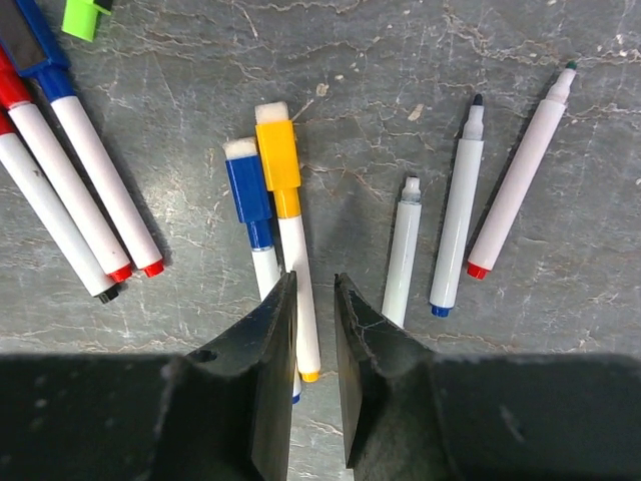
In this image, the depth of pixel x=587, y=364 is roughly 3 centimetres.
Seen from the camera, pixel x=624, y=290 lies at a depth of 17 centimetres.
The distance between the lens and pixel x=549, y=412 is 3 centimetres.
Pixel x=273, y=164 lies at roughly 14 centimetres from the camera.
